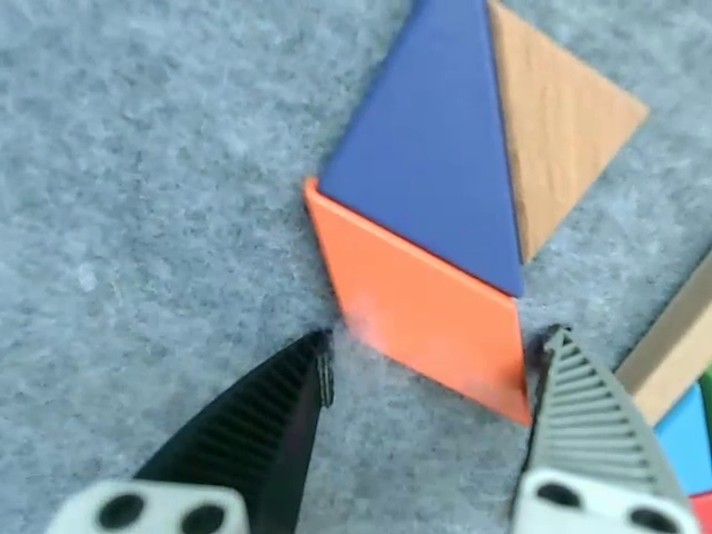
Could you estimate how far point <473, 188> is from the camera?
Roughly 9.1 cm.
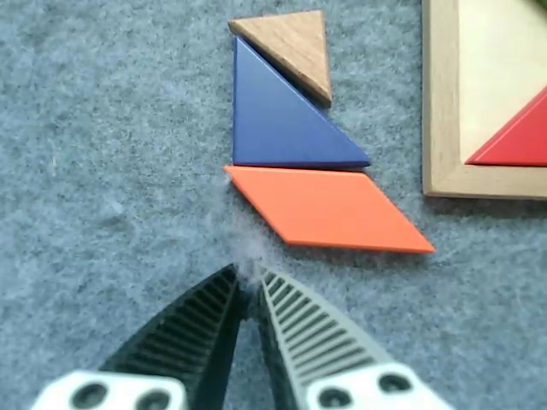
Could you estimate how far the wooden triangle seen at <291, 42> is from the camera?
Roughly 13.3 cm.
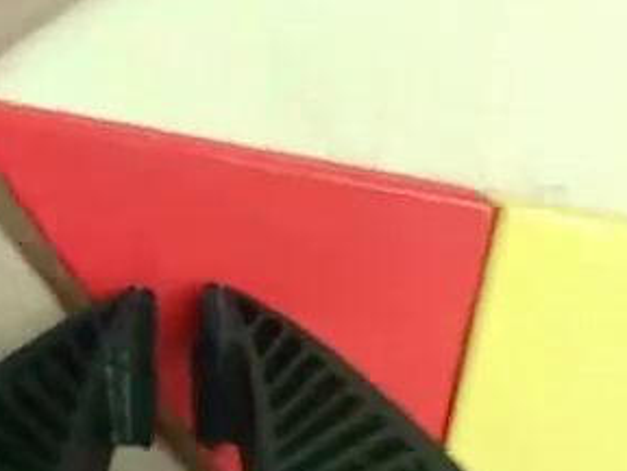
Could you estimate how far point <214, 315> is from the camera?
Roughly 11.2 cm.
